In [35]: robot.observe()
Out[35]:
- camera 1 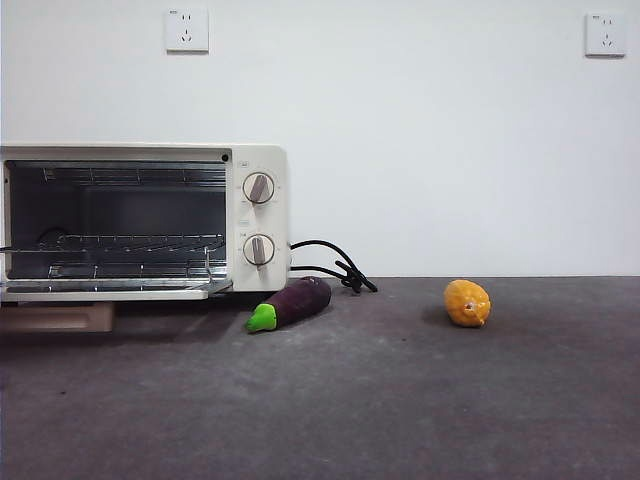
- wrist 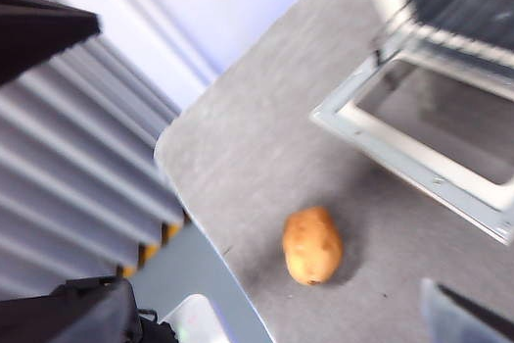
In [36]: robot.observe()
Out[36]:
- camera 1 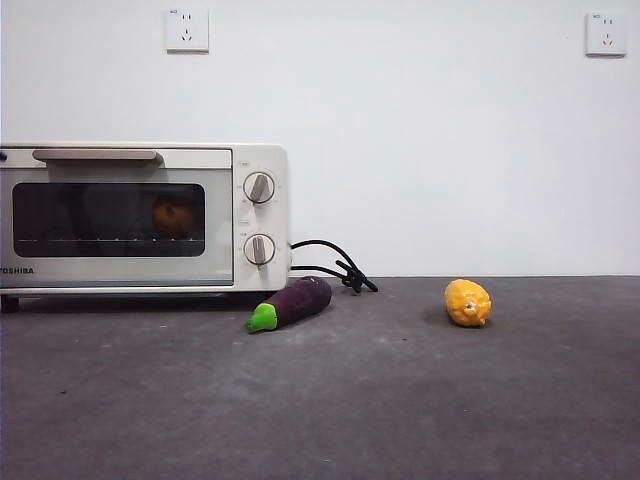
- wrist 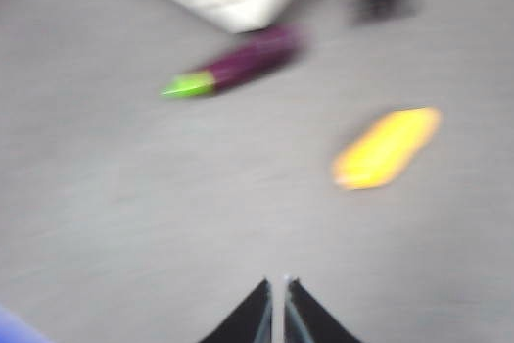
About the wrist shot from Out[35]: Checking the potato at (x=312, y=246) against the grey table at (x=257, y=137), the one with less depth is the potato.
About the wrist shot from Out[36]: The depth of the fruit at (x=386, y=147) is 18.8 inches.
